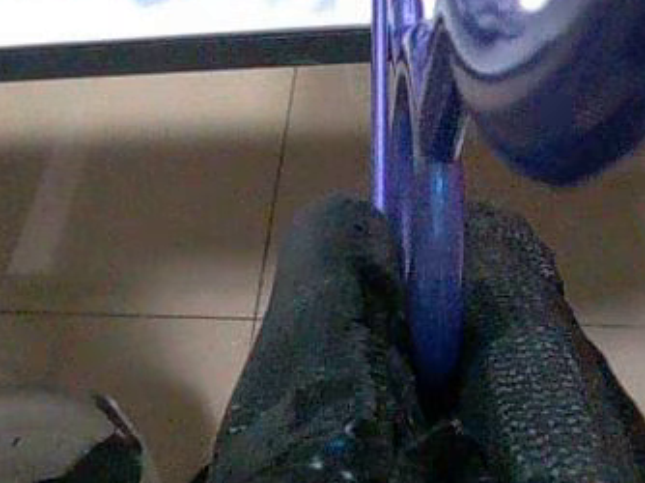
Compute the depth of pixel (336, 313) in camera coordinates. Answer in cm. Reply in plain English.
I'd estimate 6.6cm.
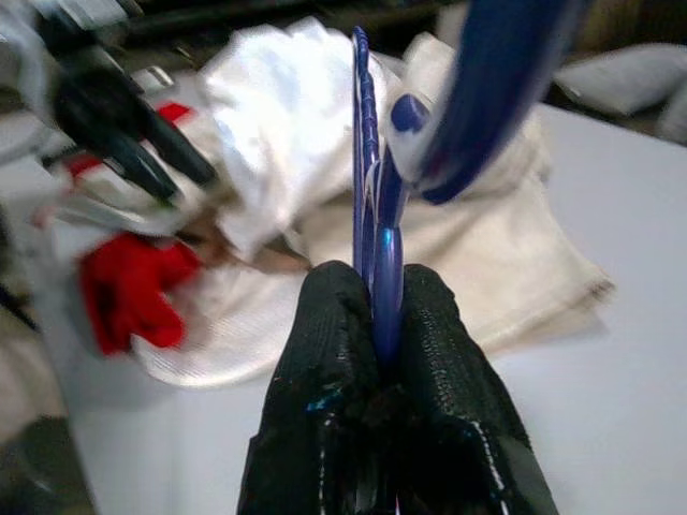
Compute the depth of pixel (38, 72) in camera coordinates. Answer in cm. Reply in plain English.
I'd estimate 25.1cm.
